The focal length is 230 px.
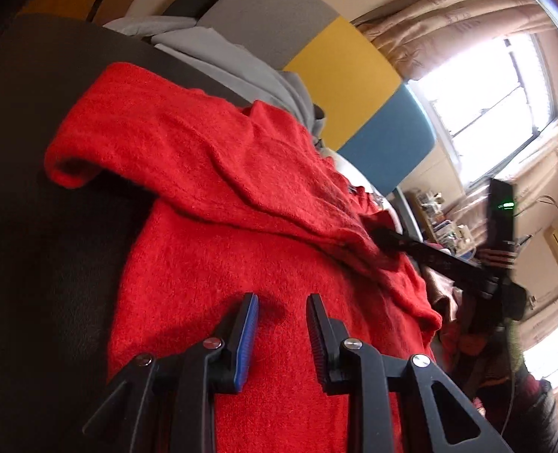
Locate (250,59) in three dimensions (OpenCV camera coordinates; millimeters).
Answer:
(-83, -481, 534)

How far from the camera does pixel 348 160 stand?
91.0 centimetres

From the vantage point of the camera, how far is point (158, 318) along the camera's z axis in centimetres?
8.7

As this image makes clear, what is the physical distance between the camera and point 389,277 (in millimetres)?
225

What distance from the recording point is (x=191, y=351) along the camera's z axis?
0.230 feet

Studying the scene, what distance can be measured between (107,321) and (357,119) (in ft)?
3.081

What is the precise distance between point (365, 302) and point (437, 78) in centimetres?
139.8

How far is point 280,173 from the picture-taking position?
6.92 inches

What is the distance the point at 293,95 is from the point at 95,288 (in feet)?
2.271

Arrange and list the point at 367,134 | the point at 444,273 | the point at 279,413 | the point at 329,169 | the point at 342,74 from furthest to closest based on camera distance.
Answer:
the point at 367,134 > the point at 342,74 > the point at 329,169 > the point at 444,273 > the point at 279,413

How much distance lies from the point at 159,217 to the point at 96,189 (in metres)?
0.048

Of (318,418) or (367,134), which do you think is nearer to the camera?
(318,418)

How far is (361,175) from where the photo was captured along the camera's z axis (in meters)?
0.796

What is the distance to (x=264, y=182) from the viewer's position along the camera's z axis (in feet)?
0.516

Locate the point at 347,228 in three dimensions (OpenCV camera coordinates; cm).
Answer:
(5.6, 0.1, 18.5)

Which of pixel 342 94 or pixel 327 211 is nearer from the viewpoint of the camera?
pixel 327 211

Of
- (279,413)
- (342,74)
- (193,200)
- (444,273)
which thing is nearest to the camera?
(279,413)

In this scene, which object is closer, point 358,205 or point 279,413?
point 279,413

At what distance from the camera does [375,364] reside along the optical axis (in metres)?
0.063

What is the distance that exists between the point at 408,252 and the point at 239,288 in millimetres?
166

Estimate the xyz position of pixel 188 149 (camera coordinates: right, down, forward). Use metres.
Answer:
(-0.051, -0.044, 0.118)

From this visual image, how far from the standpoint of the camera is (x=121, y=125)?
0.087 m

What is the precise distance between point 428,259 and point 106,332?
0.228m
